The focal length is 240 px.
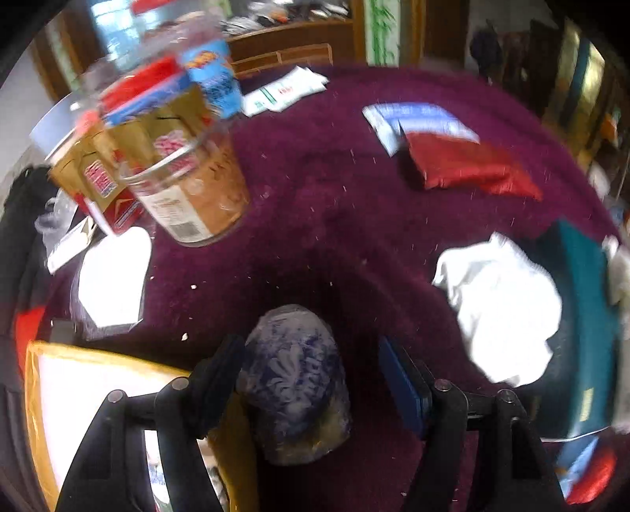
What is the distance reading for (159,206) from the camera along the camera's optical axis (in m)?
0.137

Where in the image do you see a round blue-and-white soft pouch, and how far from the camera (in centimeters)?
(295, 378), 10.4 centimeters

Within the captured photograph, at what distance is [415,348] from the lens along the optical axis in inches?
5.03

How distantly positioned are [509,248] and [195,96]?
0.746ft

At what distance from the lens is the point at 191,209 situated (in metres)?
0.149

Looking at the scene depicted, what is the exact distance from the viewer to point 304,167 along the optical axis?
0.680ft

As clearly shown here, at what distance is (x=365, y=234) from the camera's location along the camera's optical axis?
166 millimetres

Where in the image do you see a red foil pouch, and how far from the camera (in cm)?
(465, 166), 16.7 cm

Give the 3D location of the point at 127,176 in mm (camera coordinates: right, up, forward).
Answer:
(-117, 61, 112)

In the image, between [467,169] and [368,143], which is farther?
[368,143]

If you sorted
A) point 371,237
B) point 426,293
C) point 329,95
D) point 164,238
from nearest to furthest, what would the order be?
point 426,293
point 371,237
point 164,238
point 329,95

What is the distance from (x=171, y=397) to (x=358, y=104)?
348 millimetres

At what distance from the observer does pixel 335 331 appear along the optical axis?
13.9 centimetres

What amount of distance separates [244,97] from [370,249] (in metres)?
0.332

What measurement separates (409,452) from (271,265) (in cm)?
14.9

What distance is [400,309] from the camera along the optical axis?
0.140 metres

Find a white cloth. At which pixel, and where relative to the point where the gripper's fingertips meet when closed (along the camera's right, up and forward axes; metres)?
[508, 307], offset (0.114, 0.014, -0.026)

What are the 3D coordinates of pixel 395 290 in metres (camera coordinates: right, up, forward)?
(0.053, -0.012, 0.145)

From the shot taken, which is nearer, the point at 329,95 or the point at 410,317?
the point at 410,317

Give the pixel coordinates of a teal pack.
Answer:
(583, 315)

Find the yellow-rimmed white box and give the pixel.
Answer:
[99, 378]

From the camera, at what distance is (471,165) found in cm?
16.6
